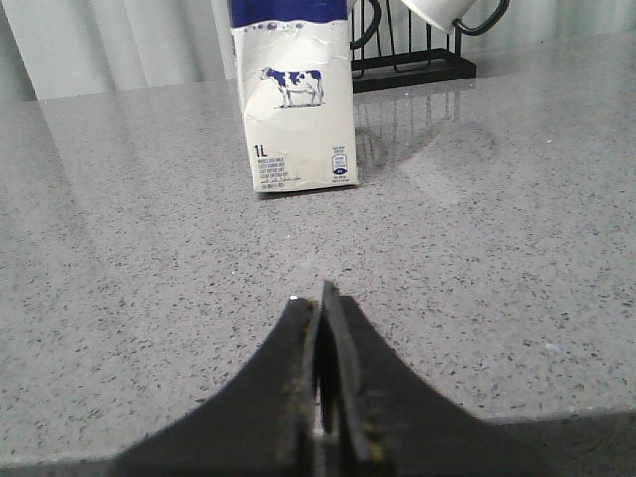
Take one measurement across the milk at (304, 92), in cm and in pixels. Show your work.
Actual span ≈ 7.1 cm
Opposite edges: (239, 96), (350, 90)
Apparent span = sqrt((350 - 239)^2 + (96 - 90)^2) = 111 px
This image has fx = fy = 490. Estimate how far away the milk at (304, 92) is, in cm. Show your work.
Distance from the camera = focal length * actual span / apparent span = 490 * 7.1 / 111 = 31.3 cm
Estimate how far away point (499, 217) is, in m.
0.28
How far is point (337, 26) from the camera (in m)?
0.29
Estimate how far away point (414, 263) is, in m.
0.25
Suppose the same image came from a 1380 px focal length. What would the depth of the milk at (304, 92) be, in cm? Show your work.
Distance from the camera = focal length * actual span / apparent span = 1380 * 7.1 / 111 = 88.3 cm
